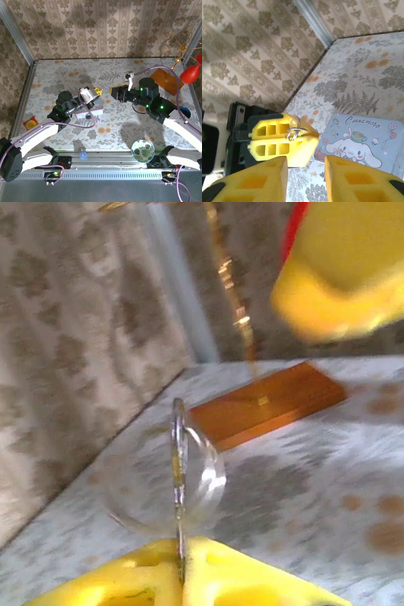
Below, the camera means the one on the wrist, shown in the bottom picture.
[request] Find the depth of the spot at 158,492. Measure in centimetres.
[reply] It's roughly 57 centimetres from the lens.
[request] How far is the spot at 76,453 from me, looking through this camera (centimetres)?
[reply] Roughly 68 centimetres from the viewpoint.
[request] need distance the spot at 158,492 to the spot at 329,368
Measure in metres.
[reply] My estimate is 0.34 metres.
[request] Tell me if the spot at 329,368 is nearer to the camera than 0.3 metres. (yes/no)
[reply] no
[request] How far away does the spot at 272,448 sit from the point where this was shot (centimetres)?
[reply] I'd estimate 57 centimetres.
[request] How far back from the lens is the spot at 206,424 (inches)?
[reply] Around 25 inches.
